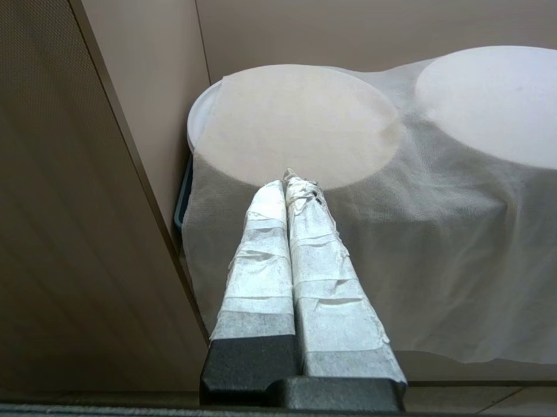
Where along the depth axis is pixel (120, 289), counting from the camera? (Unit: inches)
Approx. 16.2 inches.
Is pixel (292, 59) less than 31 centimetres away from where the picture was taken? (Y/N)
N.
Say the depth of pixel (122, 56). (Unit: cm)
Approx. 25.9 centimetres.
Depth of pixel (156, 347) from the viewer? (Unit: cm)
Approx. 52.3 centimetres.
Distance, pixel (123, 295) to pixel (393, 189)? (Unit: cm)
Approx. 31.8 centimetres.
